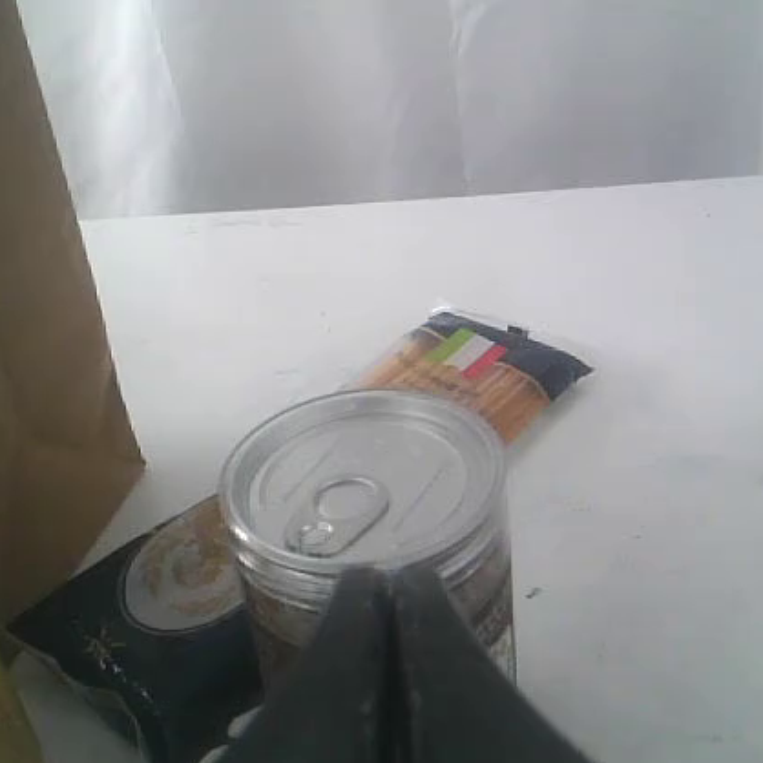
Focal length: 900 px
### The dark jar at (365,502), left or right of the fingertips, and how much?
Left by 0.2 cm.

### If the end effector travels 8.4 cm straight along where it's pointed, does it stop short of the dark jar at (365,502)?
Yes.

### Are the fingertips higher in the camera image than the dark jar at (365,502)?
No.

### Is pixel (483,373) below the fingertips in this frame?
No.

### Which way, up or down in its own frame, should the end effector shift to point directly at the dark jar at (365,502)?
Down.

